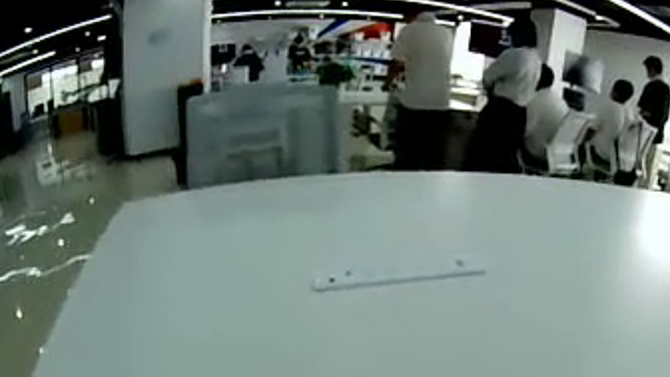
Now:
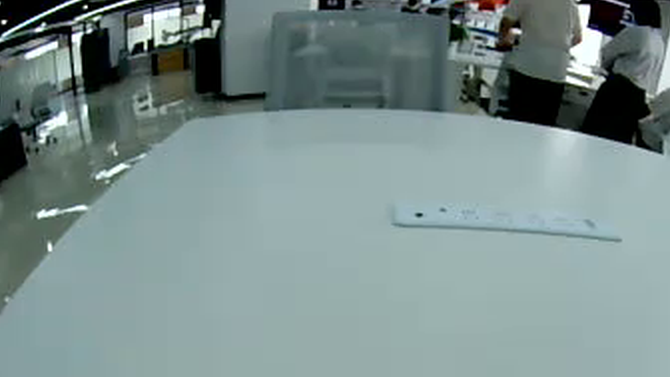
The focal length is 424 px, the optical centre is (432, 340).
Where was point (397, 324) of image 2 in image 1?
[330, 360]
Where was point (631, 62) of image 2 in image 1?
[510, 84]
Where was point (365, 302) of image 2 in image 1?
[307, 349]
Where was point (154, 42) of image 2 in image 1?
[54, 103]
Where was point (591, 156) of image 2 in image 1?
[464, 196]
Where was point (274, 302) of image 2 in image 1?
[246, 357]
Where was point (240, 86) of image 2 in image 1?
[141, 145]
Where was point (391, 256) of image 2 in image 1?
[317, 314]
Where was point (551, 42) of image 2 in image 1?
[434, 76]
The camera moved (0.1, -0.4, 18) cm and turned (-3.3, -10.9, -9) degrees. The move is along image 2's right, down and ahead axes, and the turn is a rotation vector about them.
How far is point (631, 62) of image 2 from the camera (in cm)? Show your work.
Same point in image 1: (510, 84)
Lens distortion: too large to triangulate
Depth by eye ≈ 211.8 cm
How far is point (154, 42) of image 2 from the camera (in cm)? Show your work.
Same point in image 1: (54, 103)
Lens distortion: too large to triangulate
Depth by eye ≈ 385.0 cm
